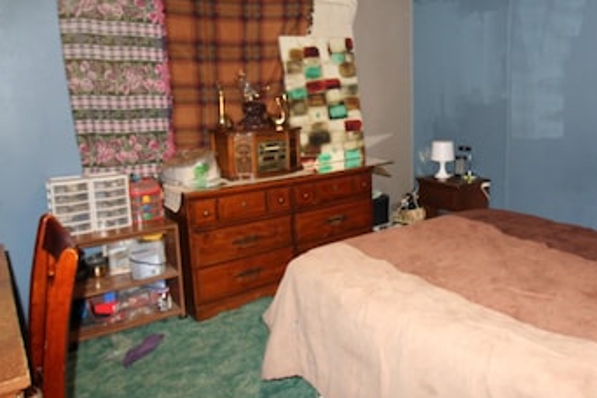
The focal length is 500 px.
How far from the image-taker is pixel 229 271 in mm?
3632

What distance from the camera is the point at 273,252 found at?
381 cm

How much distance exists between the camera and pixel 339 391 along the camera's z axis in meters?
2.21

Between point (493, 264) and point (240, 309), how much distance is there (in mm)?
1960

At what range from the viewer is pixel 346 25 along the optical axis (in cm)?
450

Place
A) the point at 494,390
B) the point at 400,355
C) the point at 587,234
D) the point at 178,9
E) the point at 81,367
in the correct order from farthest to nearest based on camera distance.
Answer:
the point at 178,9
the point at 81,367
the point at 587,234
the point at 400,355
the point at 494,390

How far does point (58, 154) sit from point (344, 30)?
2.50 metres

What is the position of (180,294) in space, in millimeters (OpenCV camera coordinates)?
(-767, 642, 3655)

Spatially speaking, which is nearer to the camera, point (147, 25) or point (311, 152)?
point (147, 25)

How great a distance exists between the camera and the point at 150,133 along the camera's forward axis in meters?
3.77

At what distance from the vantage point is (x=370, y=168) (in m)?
4.22

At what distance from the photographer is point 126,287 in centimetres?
352

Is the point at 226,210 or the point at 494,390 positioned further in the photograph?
the point at 226,210

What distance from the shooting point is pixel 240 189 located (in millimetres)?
3557

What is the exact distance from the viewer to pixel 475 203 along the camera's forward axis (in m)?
4.26

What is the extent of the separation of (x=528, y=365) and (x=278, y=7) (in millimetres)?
3454

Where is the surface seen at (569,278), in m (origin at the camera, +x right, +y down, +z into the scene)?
(1.23, 0.36, 2.09)

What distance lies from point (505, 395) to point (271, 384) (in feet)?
4.88

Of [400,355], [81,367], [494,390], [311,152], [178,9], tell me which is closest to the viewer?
[494,390]

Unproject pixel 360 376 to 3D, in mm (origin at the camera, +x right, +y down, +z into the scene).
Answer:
(271, 732, 2094)

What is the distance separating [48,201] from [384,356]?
256 centimetres

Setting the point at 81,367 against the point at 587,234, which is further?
the point at 81,367

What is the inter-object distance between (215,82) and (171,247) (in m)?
1.26
